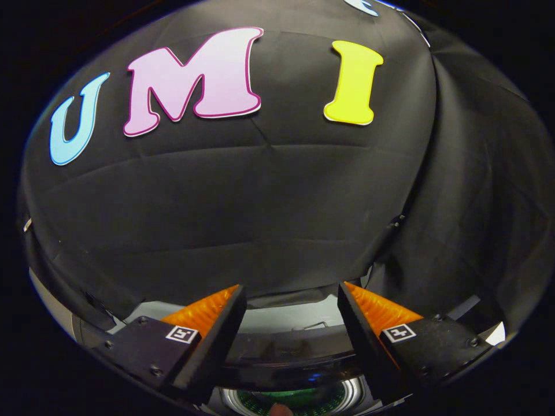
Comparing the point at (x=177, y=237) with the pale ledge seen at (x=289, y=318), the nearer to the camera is the point at (x=177, y=237).
